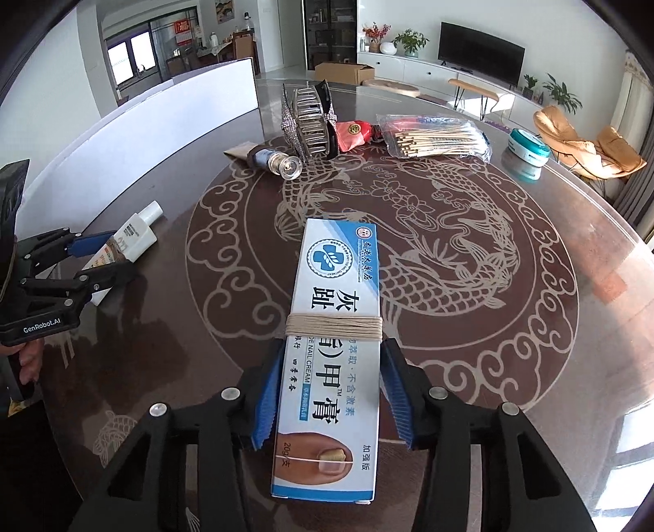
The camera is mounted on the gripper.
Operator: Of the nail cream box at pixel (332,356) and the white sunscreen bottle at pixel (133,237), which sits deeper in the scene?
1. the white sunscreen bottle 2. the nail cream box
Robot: 1
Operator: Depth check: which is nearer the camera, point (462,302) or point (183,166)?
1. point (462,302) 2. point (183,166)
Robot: 1
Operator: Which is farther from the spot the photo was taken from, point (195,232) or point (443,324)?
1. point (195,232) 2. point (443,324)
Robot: 1
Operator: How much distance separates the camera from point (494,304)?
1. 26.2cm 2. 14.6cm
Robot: 2
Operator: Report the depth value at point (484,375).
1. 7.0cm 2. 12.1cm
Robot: 2
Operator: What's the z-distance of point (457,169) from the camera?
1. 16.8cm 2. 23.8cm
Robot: 2
